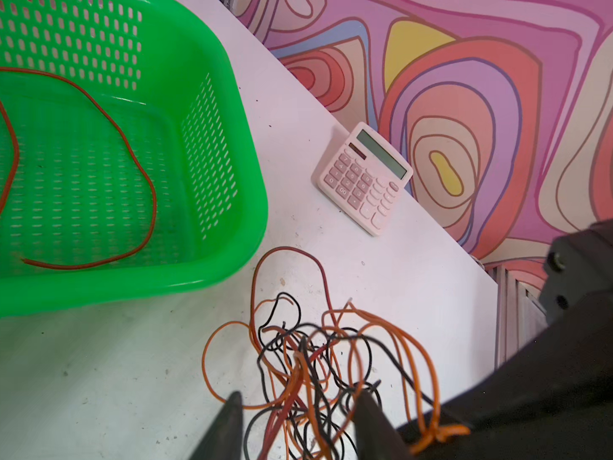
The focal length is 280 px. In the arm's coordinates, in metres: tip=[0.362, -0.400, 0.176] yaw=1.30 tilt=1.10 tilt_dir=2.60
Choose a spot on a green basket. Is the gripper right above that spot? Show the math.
Green basket: at (141, 53)
Where the gripper would land: (198, 430)
Offset right in the image ≈ -0.120 m
Offset up in the image ≈ 0.294 m
Image right, in the arm's axes = (cos(yaw), sin(yaw)) = (cos(1.30), sin(1.30)) = (0.267, 0.964)
Image up, in the arm's axes = (-sin(yaw), cos(yaw)) = (-0.964, 0.267)
Move = offset right × image right + offset up × image up = -0.120 × (0.267, 0.964) + 0.294 × (-0.964, 0.267) = (-0.315, -0.037) m
Target = tip + move = (0.362, -0.400) + (-0.315, -0.037) = (0.047, -0.437) m
Length of the move = √((-0.315)² + (-0.037)²) = 0.317 m
Lined up (within 0.02 m)? 0.317 ≥ 0.02, so no
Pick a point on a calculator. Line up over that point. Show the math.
Calculator: at (363, 180)
Where the gripper would land: (198, 430)
Offset right in the image ≈ 0.181 m
Offset up in the image ≈ 0.301 m
Image right, in the arm's axes = (cos(yaw), sin(yaw)) = (cos(1.30), sin(1.30)) = (0.267, 0.964)
Image up, in the arm's axes = (-sin(yaw), cos(yaw)) = (-0.964, 0.267)
Move = offset right × image right + offset up × image up = 0.181 × (0.267, 0.964) + 0.301 × (-0.964, 0.267) = (-0.242, 0.255) m
Target = tip + move = (0.362, -0.400) + (-0.242, 0.255) = (0.120, -0.145) m
Length of the move = √((-0.242)² + 0.255²) = 0.352 m
Already lined up (within 0.02 m)? 0.352 ≥ 0.02, so no
